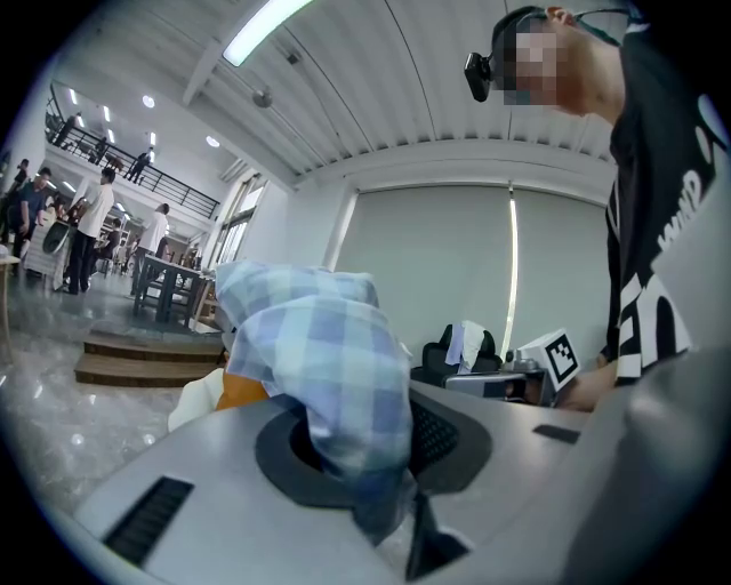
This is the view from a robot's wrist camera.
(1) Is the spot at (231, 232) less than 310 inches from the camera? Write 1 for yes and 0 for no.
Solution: 1
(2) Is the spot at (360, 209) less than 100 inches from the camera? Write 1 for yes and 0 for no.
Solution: 1
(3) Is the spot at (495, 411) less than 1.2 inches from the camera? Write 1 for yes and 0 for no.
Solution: 0
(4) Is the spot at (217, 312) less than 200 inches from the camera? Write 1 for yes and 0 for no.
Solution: 1
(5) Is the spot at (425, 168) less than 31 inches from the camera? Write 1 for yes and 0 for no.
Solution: 0
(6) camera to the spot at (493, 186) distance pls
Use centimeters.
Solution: 138.1 centimeters
